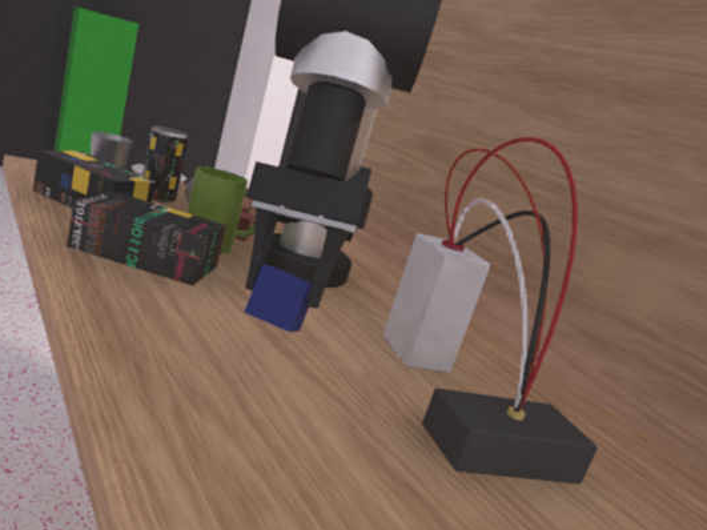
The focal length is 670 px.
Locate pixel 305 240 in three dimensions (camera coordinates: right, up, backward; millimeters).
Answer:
(-69, 35, -954)

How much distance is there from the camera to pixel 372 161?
147.0 cm

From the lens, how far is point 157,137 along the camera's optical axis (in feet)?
3.707

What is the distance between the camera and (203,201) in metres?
0.941

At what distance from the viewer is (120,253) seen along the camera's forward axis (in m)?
0.807

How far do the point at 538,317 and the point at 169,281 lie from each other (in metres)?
0.434

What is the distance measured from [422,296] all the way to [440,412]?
18.0 cm

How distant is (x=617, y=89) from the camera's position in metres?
0.991

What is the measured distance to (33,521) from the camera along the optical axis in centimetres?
134.3

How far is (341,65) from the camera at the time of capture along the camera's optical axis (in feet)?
1.736

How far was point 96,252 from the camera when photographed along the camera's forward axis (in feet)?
2.655

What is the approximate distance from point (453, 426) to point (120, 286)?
1.311ft

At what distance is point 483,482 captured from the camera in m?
0.564

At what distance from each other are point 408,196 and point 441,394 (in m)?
0.786

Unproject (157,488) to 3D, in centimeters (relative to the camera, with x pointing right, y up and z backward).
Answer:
(-12.9, -14.7, -42.5)

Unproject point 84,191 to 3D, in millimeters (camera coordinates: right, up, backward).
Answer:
(-395, 109, -959)
